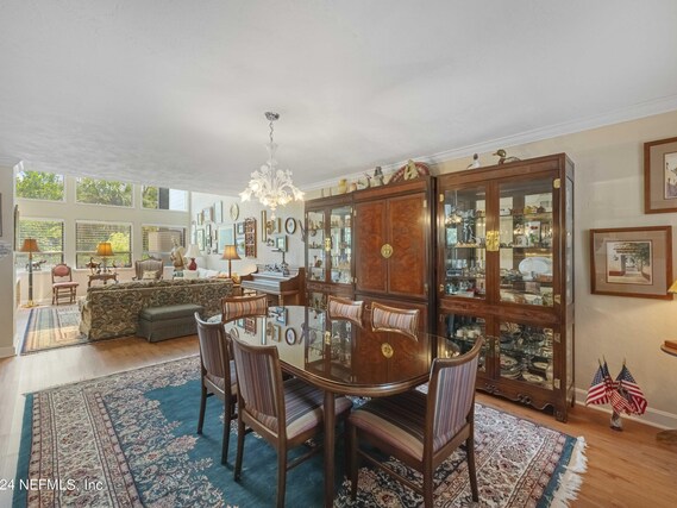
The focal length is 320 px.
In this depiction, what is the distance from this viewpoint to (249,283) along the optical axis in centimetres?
602

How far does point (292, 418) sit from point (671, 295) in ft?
9.69

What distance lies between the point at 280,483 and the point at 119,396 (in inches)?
85.4

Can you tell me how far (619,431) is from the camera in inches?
91.1

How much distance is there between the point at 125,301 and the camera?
15.7ft

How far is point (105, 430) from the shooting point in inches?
95.3

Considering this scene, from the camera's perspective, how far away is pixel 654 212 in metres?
2.38

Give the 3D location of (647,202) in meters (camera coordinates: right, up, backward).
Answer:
(2.47, 0.41, -2.41)

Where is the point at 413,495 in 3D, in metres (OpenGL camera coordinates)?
(0.42, -1.34, -1.74)

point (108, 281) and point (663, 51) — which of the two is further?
point (108, 281)

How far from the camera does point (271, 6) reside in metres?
1.49

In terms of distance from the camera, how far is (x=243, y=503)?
67.5 inches

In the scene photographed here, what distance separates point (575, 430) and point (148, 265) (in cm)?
899

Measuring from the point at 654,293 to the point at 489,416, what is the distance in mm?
1635

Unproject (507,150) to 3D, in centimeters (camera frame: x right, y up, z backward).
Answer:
(176, 108, -321)

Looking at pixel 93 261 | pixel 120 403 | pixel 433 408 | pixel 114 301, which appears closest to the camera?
pixel 433 408

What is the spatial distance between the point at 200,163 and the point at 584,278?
4.50 m

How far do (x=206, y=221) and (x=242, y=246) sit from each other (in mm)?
2408

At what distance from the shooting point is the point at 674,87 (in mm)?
2114

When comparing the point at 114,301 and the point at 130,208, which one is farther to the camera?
the point at 130,208

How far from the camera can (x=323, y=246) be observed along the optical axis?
14.7 feet

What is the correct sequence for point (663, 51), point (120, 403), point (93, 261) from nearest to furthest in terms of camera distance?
point (663, 51)
point (120, 403)
point (93, 261)

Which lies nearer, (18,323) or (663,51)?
(663,51)
